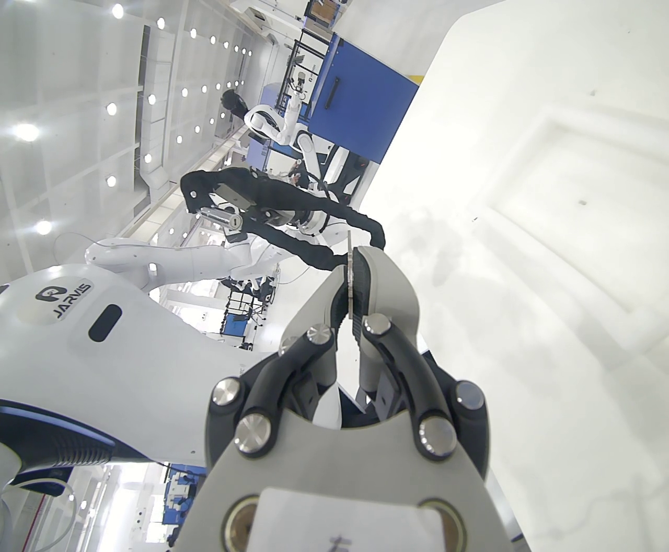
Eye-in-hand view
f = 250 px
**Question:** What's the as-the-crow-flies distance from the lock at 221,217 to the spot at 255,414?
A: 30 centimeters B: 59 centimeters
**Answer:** A

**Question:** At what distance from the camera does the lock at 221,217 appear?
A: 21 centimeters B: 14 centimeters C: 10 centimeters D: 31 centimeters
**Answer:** D

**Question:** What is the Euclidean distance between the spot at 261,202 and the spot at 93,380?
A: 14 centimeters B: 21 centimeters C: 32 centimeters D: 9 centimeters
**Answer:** C

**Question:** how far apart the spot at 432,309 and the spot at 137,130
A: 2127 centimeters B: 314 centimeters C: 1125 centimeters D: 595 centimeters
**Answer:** D

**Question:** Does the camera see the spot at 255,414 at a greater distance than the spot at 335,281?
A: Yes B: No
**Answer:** B

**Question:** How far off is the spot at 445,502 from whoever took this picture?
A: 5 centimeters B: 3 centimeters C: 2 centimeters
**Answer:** A

